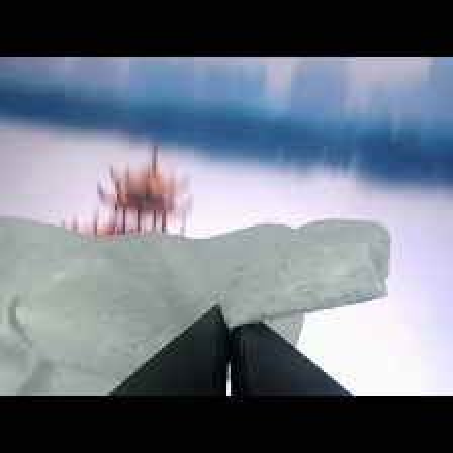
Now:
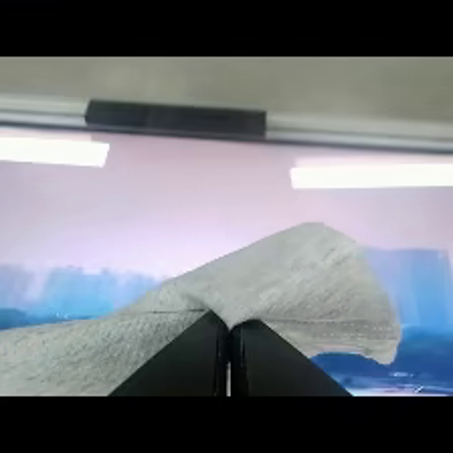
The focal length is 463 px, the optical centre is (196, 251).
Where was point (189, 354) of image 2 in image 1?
on the gripper
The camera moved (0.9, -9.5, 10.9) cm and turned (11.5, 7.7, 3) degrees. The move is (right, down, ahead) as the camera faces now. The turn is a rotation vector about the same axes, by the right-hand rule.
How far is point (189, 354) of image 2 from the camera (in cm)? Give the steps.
In image 1: it moves with the camera, so can't triangulate
Depth by eye ≈ 12.0 cm
